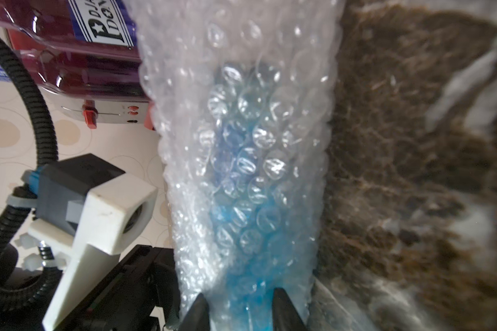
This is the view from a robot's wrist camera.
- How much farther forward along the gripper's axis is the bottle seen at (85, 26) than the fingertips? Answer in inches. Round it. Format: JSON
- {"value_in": 6}
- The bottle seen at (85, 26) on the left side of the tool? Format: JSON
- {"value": true}
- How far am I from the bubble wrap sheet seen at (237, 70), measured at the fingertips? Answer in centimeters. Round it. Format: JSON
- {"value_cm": 9}
